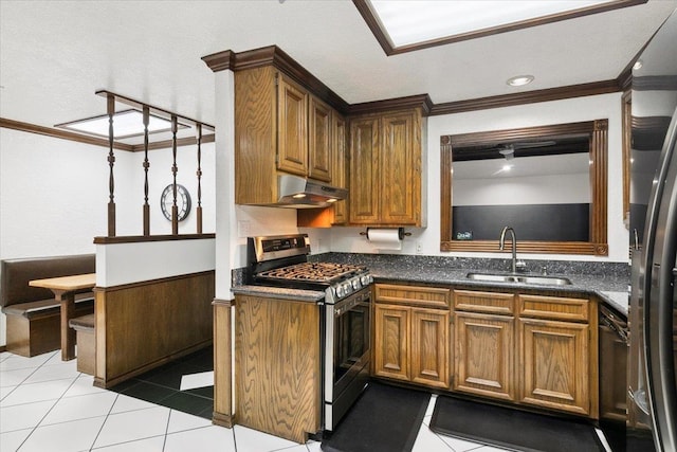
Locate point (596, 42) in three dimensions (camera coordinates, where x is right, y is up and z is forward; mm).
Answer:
(1538, 1093, 2057)

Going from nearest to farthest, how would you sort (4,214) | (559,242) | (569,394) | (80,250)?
(569,394) < (559,242) < (4,214) < (80,250)

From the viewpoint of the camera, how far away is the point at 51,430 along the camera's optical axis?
7.21 ft

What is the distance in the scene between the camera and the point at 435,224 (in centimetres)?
321

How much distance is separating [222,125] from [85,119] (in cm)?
242

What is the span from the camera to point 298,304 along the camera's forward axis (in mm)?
2131

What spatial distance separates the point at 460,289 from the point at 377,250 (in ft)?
3.44

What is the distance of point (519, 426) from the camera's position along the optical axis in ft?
7.39

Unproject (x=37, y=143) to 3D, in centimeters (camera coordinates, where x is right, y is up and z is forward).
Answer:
(-352, 97, 403)

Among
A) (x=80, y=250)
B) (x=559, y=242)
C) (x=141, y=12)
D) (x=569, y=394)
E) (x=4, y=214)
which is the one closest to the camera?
(x=141, y=12)

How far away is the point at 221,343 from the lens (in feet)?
7.55

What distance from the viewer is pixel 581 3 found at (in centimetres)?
173

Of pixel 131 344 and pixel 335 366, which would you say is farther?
pixel 131 344

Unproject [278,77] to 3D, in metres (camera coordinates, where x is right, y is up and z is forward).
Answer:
(-0.39, 0.97, 2.25)

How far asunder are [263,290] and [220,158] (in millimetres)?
927

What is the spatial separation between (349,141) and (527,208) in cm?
169

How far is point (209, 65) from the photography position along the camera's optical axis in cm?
229

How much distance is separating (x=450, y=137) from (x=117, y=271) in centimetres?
313

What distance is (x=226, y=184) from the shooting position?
2289 mm

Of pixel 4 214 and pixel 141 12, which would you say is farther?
pixel 4 214

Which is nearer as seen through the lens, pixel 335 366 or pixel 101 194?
pixel 335 366

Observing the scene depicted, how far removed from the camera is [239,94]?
7.52 feet

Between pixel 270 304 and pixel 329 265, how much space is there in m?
0.82
